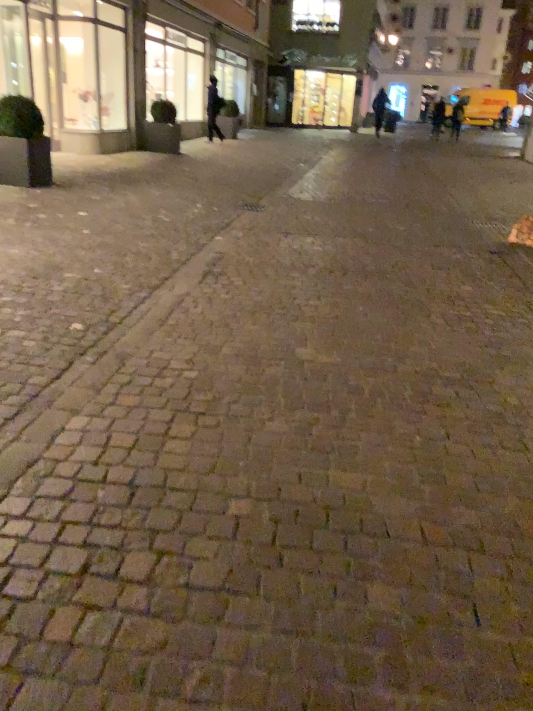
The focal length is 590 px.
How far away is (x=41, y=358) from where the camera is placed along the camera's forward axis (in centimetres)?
304

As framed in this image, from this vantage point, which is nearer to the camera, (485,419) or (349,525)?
(349,525)

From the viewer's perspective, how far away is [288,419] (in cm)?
257

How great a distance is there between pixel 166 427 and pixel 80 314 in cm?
153

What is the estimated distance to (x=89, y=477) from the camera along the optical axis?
2.11 m

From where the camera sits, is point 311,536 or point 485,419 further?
point 485,419

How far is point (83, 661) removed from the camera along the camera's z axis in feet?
4.66

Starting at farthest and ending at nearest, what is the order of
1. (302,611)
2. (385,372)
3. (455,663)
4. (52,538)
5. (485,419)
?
(385,372)
(485,419)
(52,538)
(302,611)
(455,663)

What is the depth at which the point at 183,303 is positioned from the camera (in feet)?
13.0

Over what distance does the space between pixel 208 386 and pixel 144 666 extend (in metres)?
1.54

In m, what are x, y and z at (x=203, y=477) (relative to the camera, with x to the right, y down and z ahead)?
(-0.23, 0.47, 2.14)

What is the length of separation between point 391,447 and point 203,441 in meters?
0.77

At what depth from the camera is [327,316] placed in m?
3.83

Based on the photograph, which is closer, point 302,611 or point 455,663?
point 455,663

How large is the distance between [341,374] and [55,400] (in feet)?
4.57

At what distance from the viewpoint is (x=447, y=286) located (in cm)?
476

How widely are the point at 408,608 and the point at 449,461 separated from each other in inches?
33.1

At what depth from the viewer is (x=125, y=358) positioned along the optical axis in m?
3.09

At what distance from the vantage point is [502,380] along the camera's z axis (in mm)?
3125

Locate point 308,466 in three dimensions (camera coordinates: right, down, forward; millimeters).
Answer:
(162, 452, 2234)

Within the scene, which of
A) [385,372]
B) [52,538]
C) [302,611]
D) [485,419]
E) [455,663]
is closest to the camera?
[455,663]

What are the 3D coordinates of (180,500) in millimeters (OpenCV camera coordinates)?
(-291, 520, 2010)

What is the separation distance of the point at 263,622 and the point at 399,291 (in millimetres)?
3316
